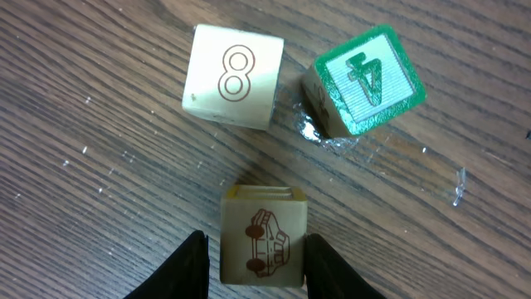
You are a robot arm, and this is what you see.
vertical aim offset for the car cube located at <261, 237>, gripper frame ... Up: 1.0 centimeters
